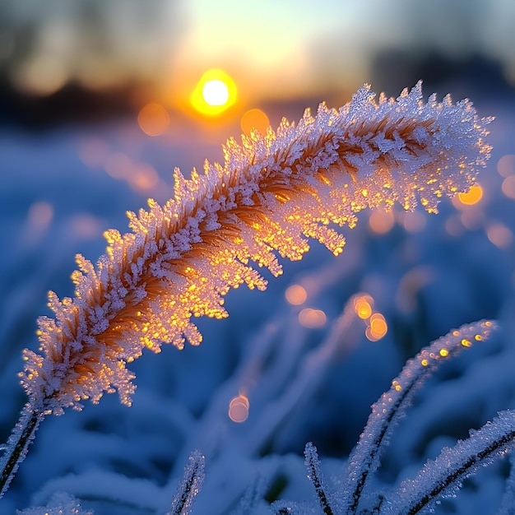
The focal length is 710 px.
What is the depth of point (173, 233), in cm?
11.2
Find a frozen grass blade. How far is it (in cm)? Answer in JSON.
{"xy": [401, 404], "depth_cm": 14.3}
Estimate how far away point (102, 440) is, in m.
0.207
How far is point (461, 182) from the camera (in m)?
0.116
